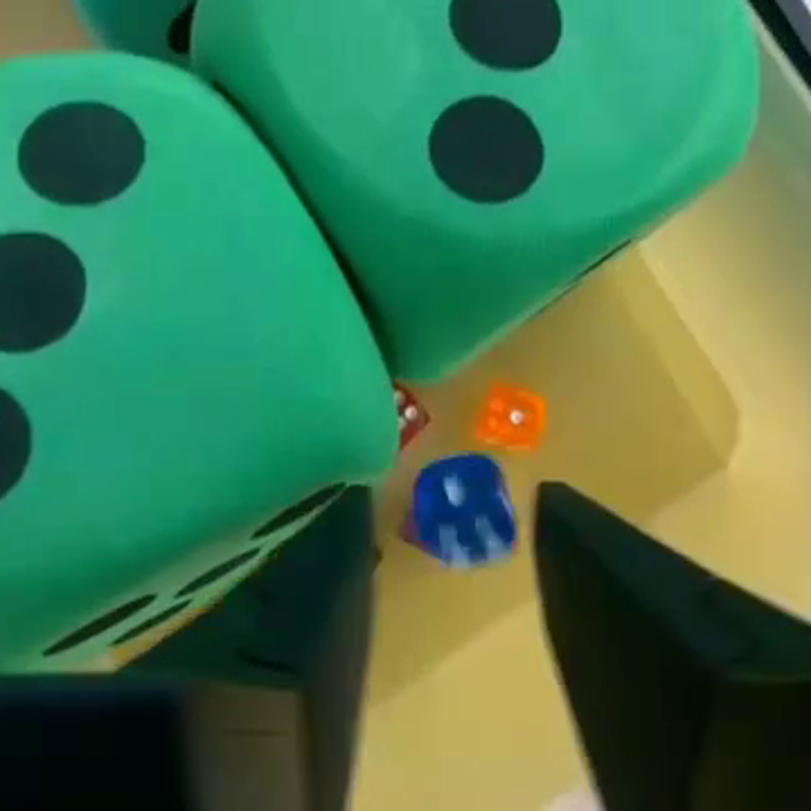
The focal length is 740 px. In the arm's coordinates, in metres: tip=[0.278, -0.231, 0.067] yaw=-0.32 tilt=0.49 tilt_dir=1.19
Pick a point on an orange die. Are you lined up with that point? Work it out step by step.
Orange die: pixel (510, 426)
Going straight down, the gripper lands at: (470, 529)
Gap right in the image ≈ 0.020 m
Gap up in the image ≈ 0.022 m
Image right, in the arm's axes = (cos(yaw), sin(yaw)) = (cos(-0.32), sin(-0.32)) = (0.949, -0.315)
Image up, in the arm's axes = (-sin(yaw), cos(yaw)) = (0.315, 0.949)
Move = gap right × image right + gap up × image up = 0.020 × (0.949, -0.315) + 0.022 × (0.315, 0.949) = (0.026, 0.015) m
Goal = tip + move = (0.278, -0.231) + (0.026, 0.015) = (0.304, -0.216) m
Length of the move = √(0.026² + 0.015²) = 0.030 m
Lined up (within 0.02 m)? 0.030 ≥ 0.02, so no
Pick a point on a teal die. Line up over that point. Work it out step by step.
Teal die: pixel (50, 361)
Going straight down, the gripper lands at: (470, 529)
Gap right in the image ≈ -0.058 m
Gap up in the image ≈ 0.022 m
Image right, in the arm's axes = (cos(yaw), sin(yaw)) = (cos(-0.32), sin(-0.32)) = (0.949, -0.315)
Image up, in the arm's axes = (-sin(yaw), cos(yaw)) = (0.315, 0.949)
Move = gap right × image right + gap up × image up = -0.058 × (0.949, -0.315) + 0.022 × (0.315, 0.949) = (-0.048, 0.039) m
Goal = tip + move = (0.278, -0.231) + (-0.048, 0.039) = (0.230, -0.192) m
Length of the move = √((-0.048)² + 0.039²) = 0.062 m
Lined up before the move (within 0.02 m)? 0.062 ≥ 0.02, so no
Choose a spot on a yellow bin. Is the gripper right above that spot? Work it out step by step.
Yellow bin: pixel (760, 368)
Going straight down, the gripper lands at: (470, 529)
Gap right in the image ≈ 0.087 m
Gap up in the image ≈ 0.038 m
Image right, in the arm's axes = (cos(yaw), sin(yaw)) = (cos(-0.32), sin(-0.32)) = (0.949, -0.315)
Image up, in the arm's axes = (-sin(yaw), cos(yaw)) = (0.315, 0.949)
Move = gap right × image right + gap up × image up = 0.087 × (0.949, -0.315) + 0.038 × (0.315, 0.949) = (0.095, 0.009) m
Goal = tip + move = (0.278, -0.231) + (0.095, 0.009) = (0.373, -0.222) m
Length of the move = √(0.095² + 0.009²) = 0.095 m
Lined up (within 0.02 m)? 0.095 ≥ 0.02, so no
